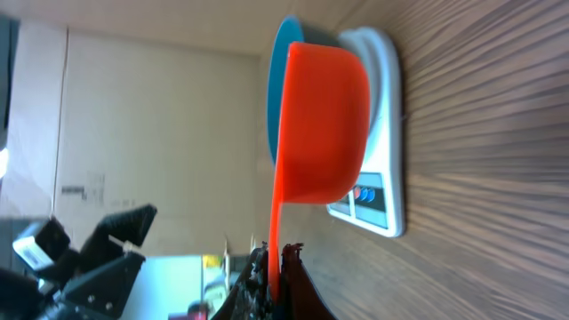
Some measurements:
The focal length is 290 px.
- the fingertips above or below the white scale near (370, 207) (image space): below
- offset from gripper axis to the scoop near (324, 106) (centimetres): right: 1.4 / up: 4.8
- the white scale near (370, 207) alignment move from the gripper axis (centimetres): right: 9.0 / down: 9.9
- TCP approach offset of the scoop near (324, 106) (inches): 0.7
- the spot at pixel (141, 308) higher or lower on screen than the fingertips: lower
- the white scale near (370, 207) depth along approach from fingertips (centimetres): 17.9
